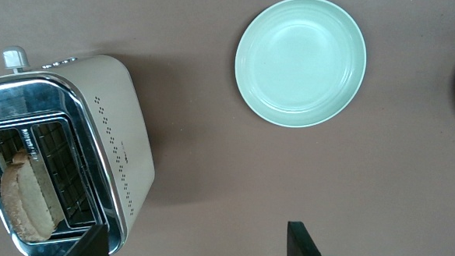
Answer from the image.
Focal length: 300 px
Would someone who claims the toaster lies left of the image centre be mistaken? No.
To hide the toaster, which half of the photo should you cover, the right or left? Left.
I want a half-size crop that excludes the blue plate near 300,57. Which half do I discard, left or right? Right.
